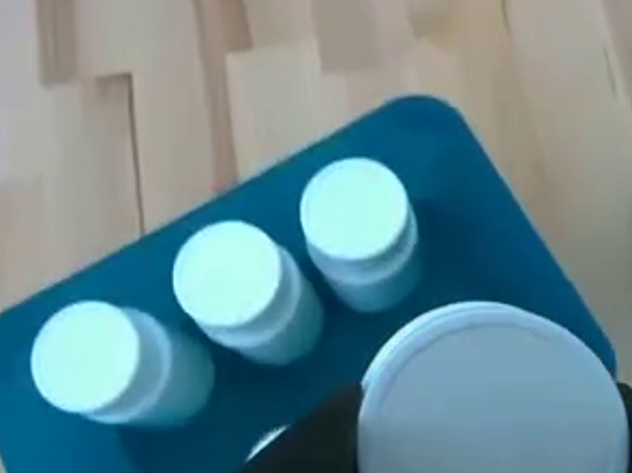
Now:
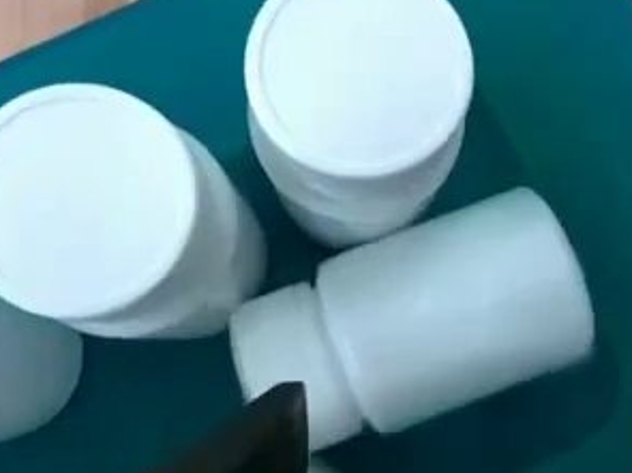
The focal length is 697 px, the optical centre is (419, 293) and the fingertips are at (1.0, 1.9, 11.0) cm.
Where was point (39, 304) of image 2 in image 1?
[208, 319]
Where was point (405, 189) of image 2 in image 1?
[382, 265]
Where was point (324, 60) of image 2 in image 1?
[337, 208]
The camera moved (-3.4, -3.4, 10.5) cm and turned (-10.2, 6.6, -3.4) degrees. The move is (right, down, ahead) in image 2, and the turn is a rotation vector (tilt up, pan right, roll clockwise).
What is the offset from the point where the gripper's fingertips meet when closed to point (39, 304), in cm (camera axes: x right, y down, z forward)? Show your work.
Same point in image 1: (208, 319)
Lens distortion: small
Without the rotation = (208, 319) rotated by (10.2, -6.6, 3.4) degrees = (116, 177)
Parallax in y = 177 - 304 = -127 px
Pixels from centre = 177 - 293 = -116 px
Depth = (focal length · move down - pixels from centre · move ahead) / parallax = (697 · (-3.4) - (-116) · 10.5) / (-127) = (-2369.8 - (-1218)) / (-127) = -1151.8 / (-127) = 9.1 cm
Right of the camera = (x - centre x) · depth / focal length = (39 - 419) · 9.1 / 697 = -5.0 cm
Down from the camera = (y - centre y) · depth / focal length = (304 - 293) · 9.1 / 697 = 0.1 cm
From the fingertips = (right, down, depth) - fingertips = (-5.0, 0.1, 9.1) - (1.0, 1.9, 11.0) = (-6.0, -1.8, -1.9) cm
Would closing now pinch that exact spot? no
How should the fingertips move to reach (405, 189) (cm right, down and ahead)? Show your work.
Same point in image 1: (382, 265)
Lens distortion: small
Without the rotation = (382, 265) rotated by (10.2, -6.6, 3.4) degrees = (304, 133)
Parallax in x = 304 - 405 = -101 px
Pixels from centre = 304 - 419 = -115 px
Depth = (focal length · move right - pixels from centre · move ahead) / parallax = (697 · (-3.4) - (-115) · 10.5) / (-101) = (-2369.8 - (-1207.5)) / (-101) = -1162.3 / (-101) = 11.5 cm
Right of the camera = (x - centre x) · depth / focal length = (405 - 419) · 11.5 / 697 = -0.2 cm
Down from the camera = (y - centre y) · depth / focal length = (189 - 293) · 11.5 / 697 = -1.7 cm
From the fingertips = (right, down, depth) - fingertips = (-0.2, -1.7, 11.5) - (1.0, 1.9, 11.0) = (-1.2, -3.6, 0.5) cm
Would closing now pinch that exact spot? no
